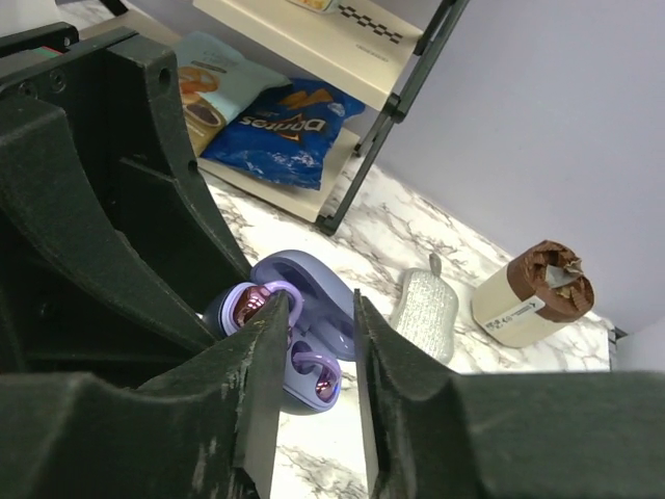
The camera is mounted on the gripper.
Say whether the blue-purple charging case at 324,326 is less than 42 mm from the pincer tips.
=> yep
